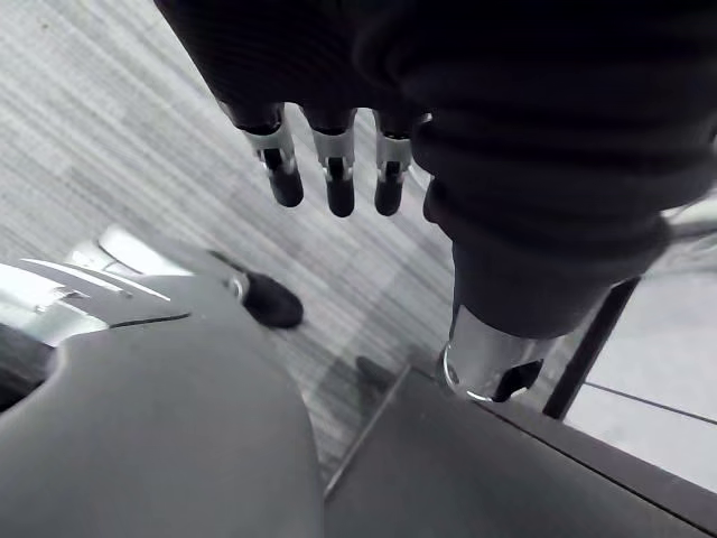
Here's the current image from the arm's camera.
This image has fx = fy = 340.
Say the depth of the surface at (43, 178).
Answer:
49.5 centimetres
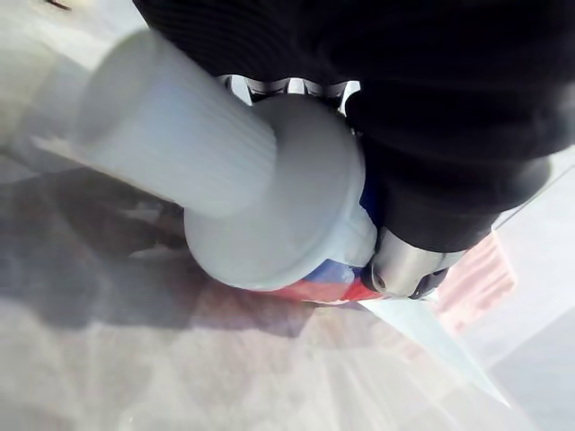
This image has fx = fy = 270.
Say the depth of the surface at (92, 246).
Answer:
6.5 centimetres
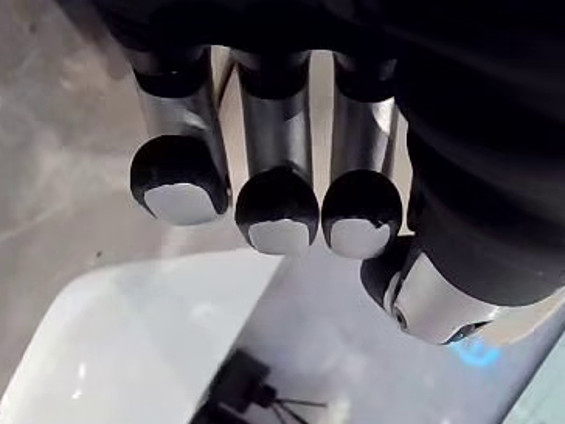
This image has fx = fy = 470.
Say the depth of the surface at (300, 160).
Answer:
13.6 centimetres
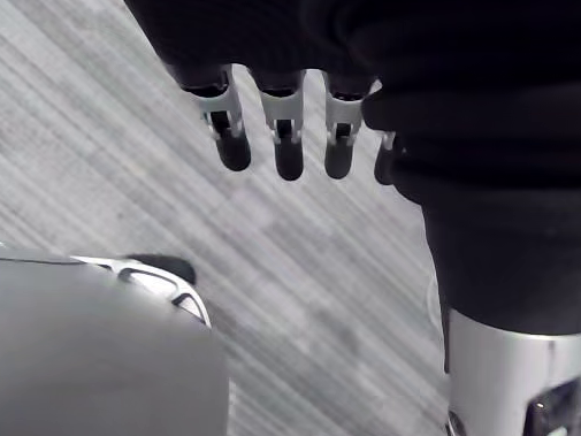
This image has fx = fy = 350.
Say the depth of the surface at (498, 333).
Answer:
8.1 centimetres
